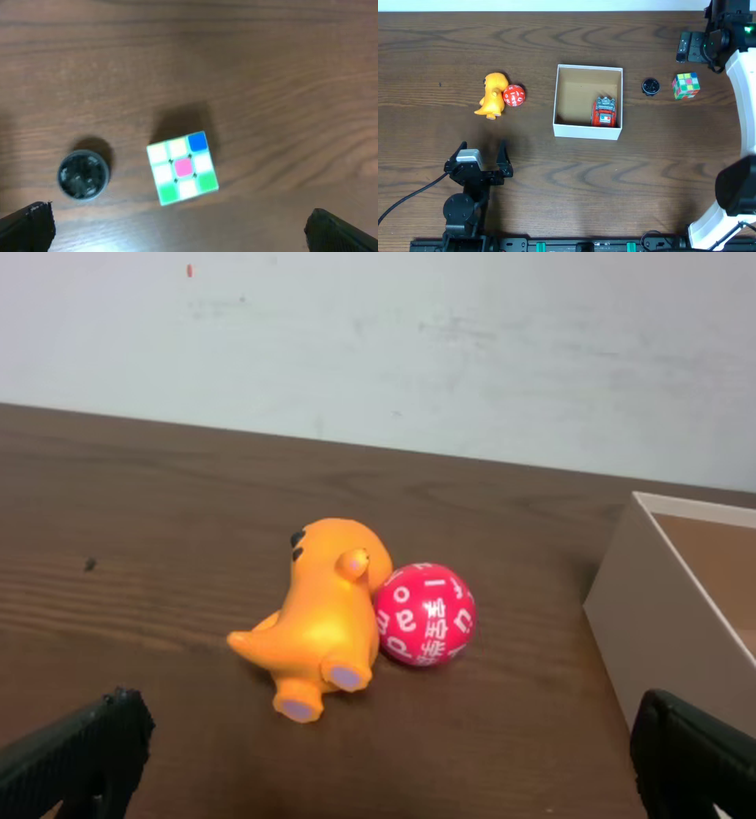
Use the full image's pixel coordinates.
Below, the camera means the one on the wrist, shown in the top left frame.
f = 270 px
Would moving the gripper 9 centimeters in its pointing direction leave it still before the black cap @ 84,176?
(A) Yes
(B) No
A

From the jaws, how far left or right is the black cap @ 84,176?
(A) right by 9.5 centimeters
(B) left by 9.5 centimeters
B

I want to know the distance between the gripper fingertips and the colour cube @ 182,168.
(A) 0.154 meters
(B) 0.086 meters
A

